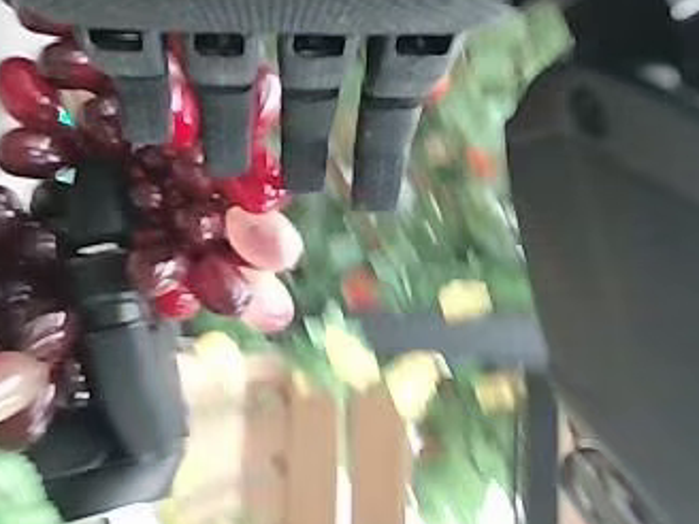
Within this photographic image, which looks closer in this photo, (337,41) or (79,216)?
(337,41)

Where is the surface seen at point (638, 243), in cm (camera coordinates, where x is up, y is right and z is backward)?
(0.2, 2.9, -7.1)

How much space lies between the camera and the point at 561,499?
43.9cm

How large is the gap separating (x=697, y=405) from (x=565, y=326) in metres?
0.017

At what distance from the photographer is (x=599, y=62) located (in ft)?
0.221

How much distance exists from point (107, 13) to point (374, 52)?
0.049m

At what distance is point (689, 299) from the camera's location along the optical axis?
6.8cm

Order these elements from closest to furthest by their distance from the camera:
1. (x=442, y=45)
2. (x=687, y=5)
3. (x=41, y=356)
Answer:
(x=687, y=5)
(x=442, y=45)
(x=41, y=356)

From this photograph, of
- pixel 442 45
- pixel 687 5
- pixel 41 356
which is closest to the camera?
pixel 687 5

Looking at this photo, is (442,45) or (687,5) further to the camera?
(442,45)

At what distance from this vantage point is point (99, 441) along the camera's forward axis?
0.233 meters

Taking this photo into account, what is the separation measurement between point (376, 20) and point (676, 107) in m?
0.034

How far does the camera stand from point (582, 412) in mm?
91

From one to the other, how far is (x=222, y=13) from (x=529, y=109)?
38 mm

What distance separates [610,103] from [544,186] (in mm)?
14

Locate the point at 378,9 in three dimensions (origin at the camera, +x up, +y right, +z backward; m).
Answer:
(0.029, 0.003, -0.074)

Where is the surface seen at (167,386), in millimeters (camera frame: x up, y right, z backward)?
(-47, -70, -240)

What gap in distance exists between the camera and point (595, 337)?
0.082m

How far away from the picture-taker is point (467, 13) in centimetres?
7.5

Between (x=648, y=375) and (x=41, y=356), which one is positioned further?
(x=41, y=356)

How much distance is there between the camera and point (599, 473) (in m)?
0.093

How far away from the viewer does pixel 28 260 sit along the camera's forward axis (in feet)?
0.704

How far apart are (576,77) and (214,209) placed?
0.159 m
